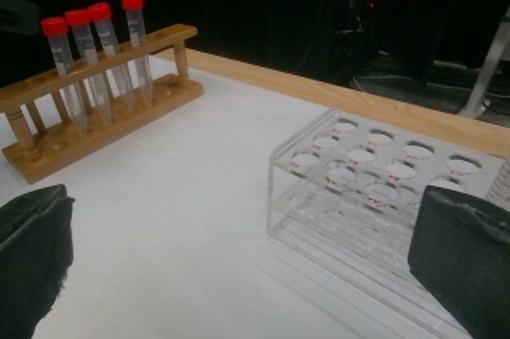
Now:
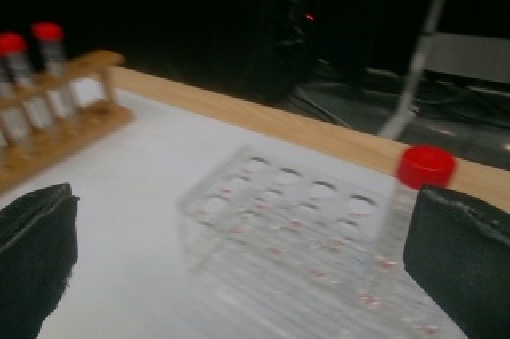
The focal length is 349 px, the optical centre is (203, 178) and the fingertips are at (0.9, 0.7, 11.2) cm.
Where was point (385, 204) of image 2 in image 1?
[491, 162]
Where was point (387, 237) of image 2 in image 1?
[499, 192]
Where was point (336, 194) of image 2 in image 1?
[433, 154]
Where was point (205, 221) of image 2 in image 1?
[297, 172]
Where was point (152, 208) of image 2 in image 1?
[227, 172]
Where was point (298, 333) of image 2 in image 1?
[385, 293]
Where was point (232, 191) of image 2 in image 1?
[323, 147]
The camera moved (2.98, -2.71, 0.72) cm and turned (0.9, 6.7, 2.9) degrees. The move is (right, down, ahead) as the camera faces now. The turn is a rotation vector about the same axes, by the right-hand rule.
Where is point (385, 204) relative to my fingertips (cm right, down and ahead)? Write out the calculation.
Same point in image 1: (491, 162)
Lens distortion: small
Without the rotation = (491, 162) rotated by (-0.9, -6.7, -2.9) degrees = (427, 156)
Parallax in y = 156 - 204 = -48 px
Pixels from centre = 156 - 178 = -22 px
Depth = (focal length × move down - pixels from centre × move ahead) / parallax = (349 × (-2.71) - (-22) × 0.72) / (-48) = (-945.79 - (-15.84)) / (-48) = -929.95 / (-48) = 19.4 cm
Right of the camera = (x - centre x) × depth / focal length = (385 - 203) × 19.4 / 349 = 10.1 cm
Down from the camera = (y - centre y) × depth / focal length = (204 - 178) × 19.4 / 349 = 1.4 cm
From the fingertips = (right, down, depth) - fingertips = (10.1, 1.4, 19.4) - (0.9, 0.7, 11.2) = (9.2, 0.7, 8.2) cm
Would the fingertips close on that exact spot? no
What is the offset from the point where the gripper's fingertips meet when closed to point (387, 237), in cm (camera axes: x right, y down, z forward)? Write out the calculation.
Same point in image 1: (499, 192)
Lens distortion: small
Without the rotation = (499, 192) rotated by (-0.9, -6.7, -2.9) degrees = (435, 183)
Parallax in y = 183 - 237 = -54 px
Pixels from centre = 183 - 178 = 5 px
Depth = (focal length × move down - pixels from centre × move ahead) / parallax = (349 × (-2.71) - 5 × 0.72) / (-54) = (-945.79 - 3.6) / (-54) = -949.39 / (-54) = 17.6 cm
Right of the camera = (x - centre x) × depth / focal length = (387 - 203) × 17.6 / 349 = 9.3 cm
Down from the camera = (y - centre y) × depth / focal length = (237 - 178) × 17.6 / 349 = 3.0 cm
From the fingertips = (right, down, depth) - fingertips = (9.3, 3.0, 17.6) - (0.9, 0.7, 11.2) = (8.4, 2.3, 6.4) cm
Would the fingertips close on that exact spot? no
